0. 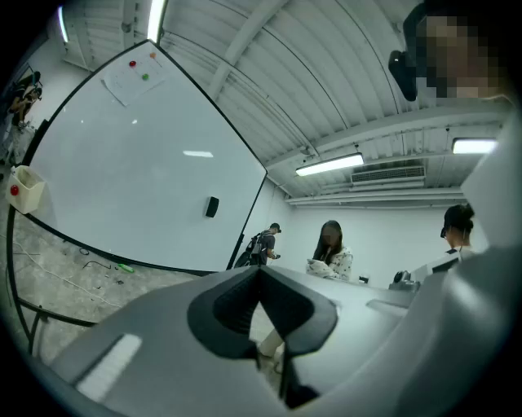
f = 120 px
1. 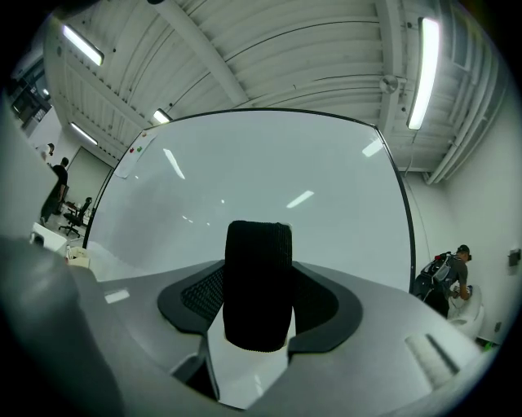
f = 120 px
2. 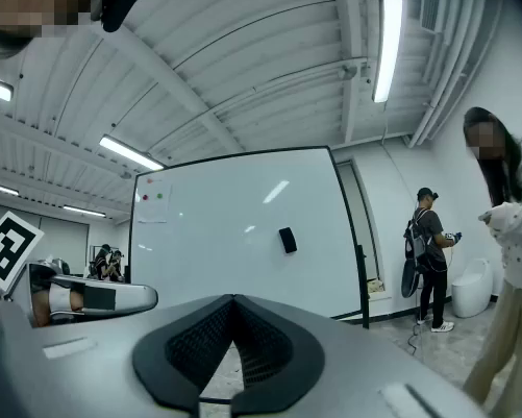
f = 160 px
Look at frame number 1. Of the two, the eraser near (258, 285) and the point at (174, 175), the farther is the point at (174, 175).
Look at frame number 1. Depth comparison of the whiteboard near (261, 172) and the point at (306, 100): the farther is the point at (306, 100).
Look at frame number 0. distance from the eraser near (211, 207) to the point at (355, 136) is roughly 69.1 inches
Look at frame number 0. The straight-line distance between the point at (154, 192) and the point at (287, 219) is 122.8 inches.
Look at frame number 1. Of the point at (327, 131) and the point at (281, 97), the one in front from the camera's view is the point at (327, 131).
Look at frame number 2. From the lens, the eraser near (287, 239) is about 25.5 inches away.
